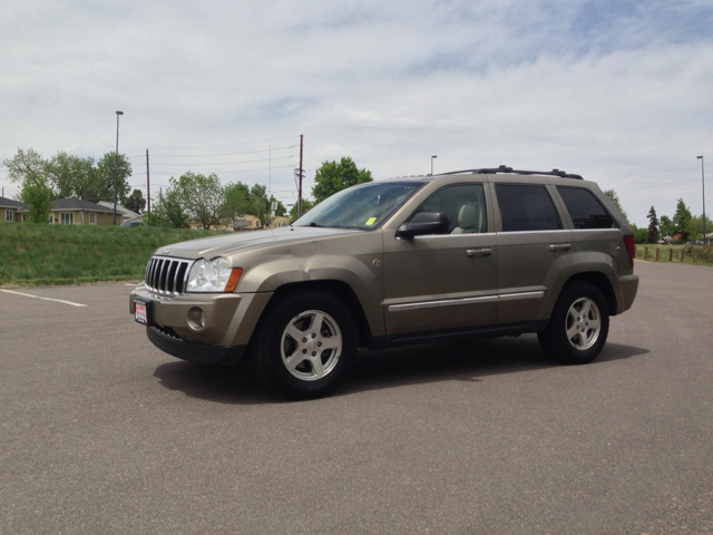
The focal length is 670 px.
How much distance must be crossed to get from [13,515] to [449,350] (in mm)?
5239

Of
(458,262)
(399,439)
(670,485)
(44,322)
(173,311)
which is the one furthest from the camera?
(44,322)

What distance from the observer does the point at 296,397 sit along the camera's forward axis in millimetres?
5109

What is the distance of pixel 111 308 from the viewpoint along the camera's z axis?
35.4 feet

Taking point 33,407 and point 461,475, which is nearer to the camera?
point 461,475

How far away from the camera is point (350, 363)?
533 centimetres

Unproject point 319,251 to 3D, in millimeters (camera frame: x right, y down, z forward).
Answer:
(-295, -127, 5254)

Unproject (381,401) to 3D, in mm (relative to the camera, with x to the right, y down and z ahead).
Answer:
(194, 1041, 5160)

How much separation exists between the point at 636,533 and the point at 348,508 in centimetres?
132

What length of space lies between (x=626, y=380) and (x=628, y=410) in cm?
110

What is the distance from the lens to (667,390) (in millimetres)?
5633

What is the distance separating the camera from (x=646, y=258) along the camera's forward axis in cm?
4406

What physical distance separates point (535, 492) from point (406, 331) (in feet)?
7.82

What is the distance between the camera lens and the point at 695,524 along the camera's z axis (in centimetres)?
310

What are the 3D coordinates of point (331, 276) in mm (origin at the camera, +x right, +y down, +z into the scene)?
(-197, 74, 5219)

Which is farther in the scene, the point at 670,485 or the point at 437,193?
the point at 437,193

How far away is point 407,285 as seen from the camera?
5.65 m

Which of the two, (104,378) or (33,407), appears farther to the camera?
(104,378)

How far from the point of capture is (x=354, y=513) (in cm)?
315

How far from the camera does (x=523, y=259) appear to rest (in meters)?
6.34

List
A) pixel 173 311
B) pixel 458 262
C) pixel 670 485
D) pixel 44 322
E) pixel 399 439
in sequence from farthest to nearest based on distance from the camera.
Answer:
pixel 44 322 → pixel 458 262 → pixel 173 311 → pixel 399 439 → pixel 670 485

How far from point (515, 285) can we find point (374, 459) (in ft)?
9.65

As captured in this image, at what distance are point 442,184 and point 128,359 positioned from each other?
352 centimetres
